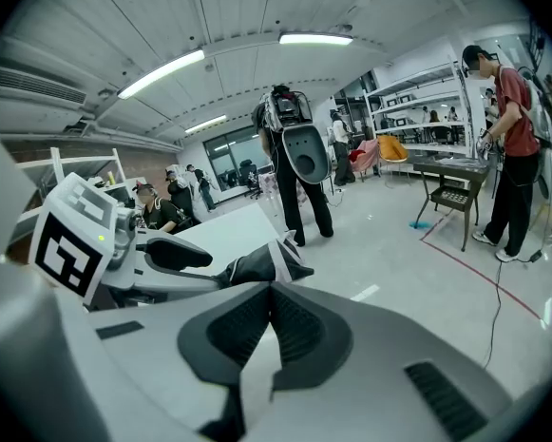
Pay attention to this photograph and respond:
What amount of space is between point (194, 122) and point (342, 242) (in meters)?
4.62

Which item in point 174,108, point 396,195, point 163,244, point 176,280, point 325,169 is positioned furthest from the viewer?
point 174,108

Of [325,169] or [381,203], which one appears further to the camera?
[381,203]

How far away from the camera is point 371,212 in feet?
5.54

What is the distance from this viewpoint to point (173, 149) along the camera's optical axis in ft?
12.39

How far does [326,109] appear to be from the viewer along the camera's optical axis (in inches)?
175.95

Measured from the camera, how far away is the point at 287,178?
3.948 feet

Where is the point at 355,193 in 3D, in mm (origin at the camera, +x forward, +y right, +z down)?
(2348, 1431, -483)

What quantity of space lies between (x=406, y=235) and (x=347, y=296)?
903 mm

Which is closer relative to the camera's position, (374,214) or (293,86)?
(374,214)

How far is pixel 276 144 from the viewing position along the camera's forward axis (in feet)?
3.54

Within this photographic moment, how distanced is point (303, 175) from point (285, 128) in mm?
345

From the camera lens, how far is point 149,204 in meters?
1.28

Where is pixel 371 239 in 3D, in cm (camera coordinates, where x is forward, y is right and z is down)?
(128.3, 96.1, 18.8)

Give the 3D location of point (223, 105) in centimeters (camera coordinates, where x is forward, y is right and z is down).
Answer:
(288.0, -132.2, -290.8)

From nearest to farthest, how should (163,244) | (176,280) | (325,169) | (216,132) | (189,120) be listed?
(176,280) → (163,244) → (325,169) → (189,120) → (216,132)

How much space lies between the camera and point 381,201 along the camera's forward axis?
1822 mm

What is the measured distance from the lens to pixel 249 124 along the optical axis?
413.2 cm

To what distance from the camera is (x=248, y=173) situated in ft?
13.70

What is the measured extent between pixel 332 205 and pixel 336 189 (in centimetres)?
75.9

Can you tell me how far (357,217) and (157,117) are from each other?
4462mm

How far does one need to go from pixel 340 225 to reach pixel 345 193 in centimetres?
114.0

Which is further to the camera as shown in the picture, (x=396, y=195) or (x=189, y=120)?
(x=189, y=120)
